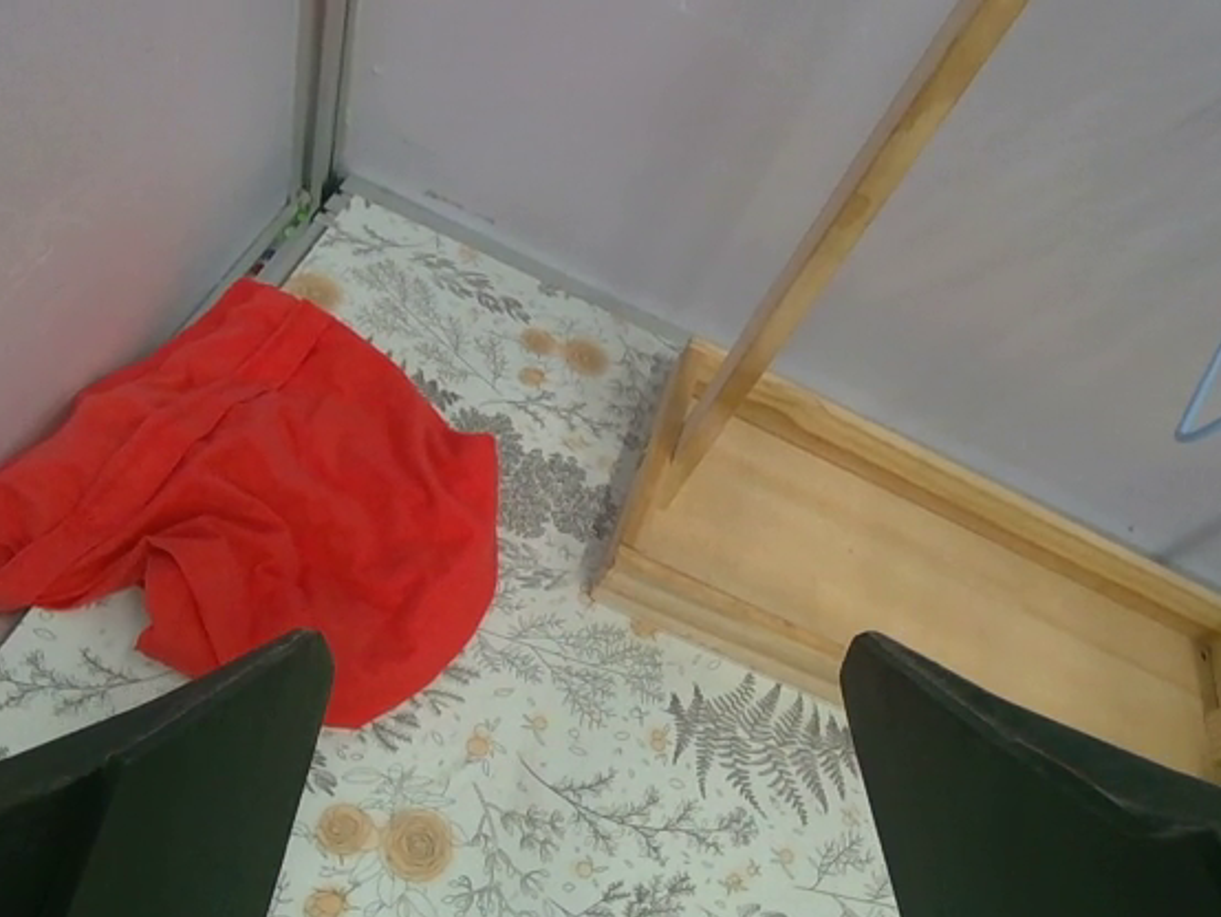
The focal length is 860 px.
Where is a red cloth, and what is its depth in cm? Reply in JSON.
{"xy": [263, 475], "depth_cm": 49.9}
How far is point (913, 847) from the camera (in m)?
0.118
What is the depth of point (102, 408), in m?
0.500
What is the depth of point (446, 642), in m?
0.511
